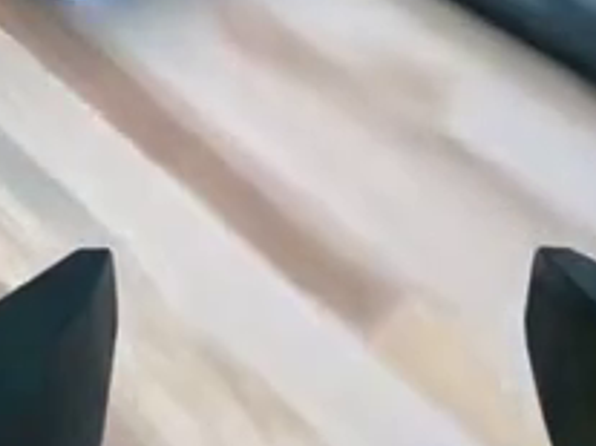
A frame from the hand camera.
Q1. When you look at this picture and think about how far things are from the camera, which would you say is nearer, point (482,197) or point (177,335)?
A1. Point (177,335).

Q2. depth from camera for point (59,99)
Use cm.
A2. About 47.3 centimetres.

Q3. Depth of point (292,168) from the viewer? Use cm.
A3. About 45.9 centimetres.

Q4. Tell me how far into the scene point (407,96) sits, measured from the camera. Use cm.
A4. About 50.7 centimetres.

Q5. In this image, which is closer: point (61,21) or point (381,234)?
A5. Point (381,234).

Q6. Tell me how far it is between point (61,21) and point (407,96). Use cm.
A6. About 20.0 centimetres.

